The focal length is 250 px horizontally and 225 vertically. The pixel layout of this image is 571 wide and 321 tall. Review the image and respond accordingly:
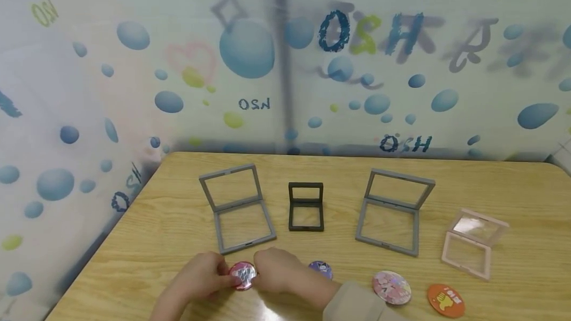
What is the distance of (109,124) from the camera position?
1.733ft

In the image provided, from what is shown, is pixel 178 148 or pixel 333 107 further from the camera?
pixel 178 148

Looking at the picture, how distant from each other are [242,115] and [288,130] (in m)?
0.129

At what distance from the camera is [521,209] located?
20.67 inches

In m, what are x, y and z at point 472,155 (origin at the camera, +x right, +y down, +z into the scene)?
(0.489, -0.015, 0.666)

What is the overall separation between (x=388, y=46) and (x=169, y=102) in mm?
525

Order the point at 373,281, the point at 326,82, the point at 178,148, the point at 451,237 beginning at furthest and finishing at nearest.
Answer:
the point at 178,148, the point at 326,82, the point at 451,237, the point at 373,281

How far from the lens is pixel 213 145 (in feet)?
2.419

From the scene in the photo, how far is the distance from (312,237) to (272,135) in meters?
0.319

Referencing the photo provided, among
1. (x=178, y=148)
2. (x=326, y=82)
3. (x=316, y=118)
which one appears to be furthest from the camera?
(x=178, y=148)

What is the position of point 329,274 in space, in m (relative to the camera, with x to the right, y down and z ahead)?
(0.074, 0.212, 0.443)

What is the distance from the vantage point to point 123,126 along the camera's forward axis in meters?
0.568

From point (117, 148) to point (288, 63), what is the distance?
0.419 metres

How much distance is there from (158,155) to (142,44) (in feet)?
0.983

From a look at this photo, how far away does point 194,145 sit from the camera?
0.734 meters

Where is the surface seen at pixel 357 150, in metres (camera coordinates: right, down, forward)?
(0.200, -0.032, 0.706)

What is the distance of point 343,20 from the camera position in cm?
48.9

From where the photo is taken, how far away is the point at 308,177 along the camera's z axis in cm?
60.8

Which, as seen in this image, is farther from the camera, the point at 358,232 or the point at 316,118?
the point at 316,118

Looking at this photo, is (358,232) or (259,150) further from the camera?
(259,150)

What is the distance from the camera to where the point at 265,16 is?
18.37 inches

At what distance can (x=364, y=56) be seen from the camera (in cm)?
51.8

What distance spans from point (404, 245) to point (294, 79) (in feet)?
1.437
